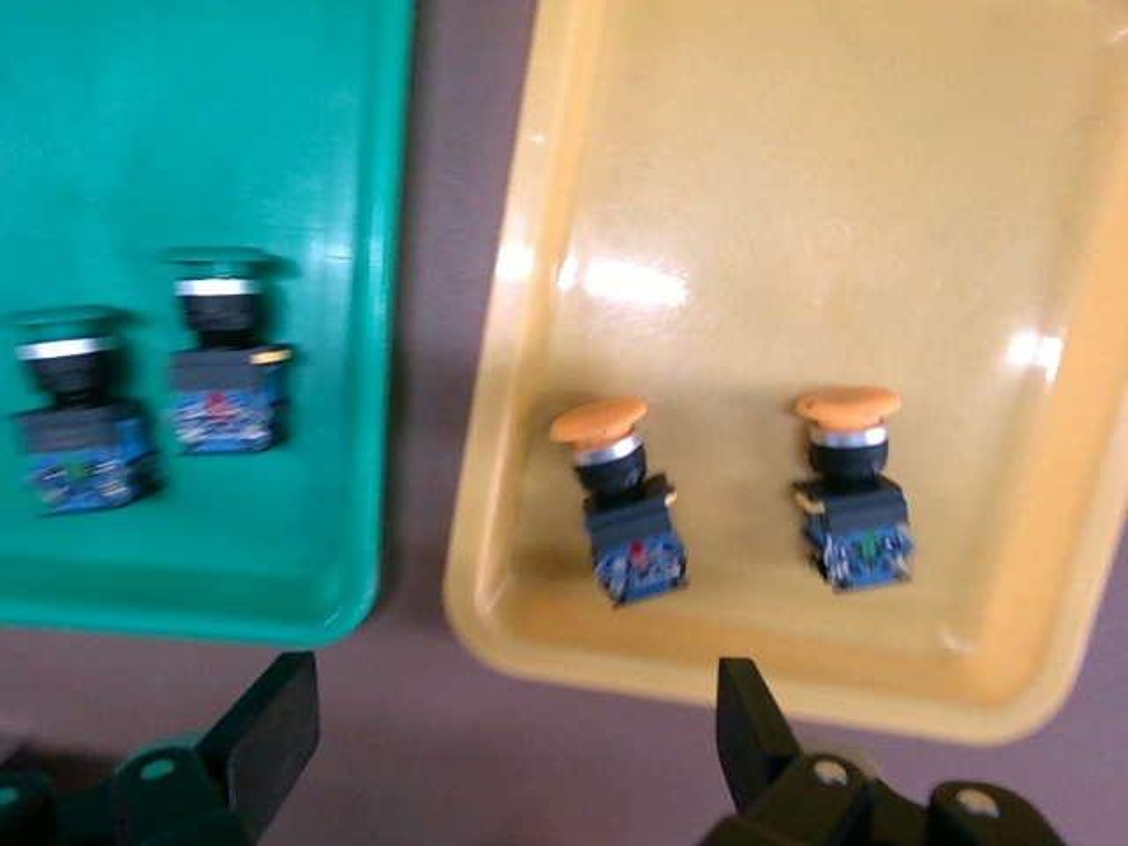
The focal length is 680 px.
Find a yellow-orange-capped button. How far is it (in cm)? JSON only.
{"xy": [596, 423], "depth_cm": 26.3}
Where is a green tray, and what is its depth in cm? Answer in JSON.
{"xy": [182, 122], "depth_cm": 26.6}
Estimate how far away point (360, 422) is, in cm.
26.7
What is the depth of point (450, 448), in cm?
28.9
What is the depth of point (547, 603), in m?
0.30
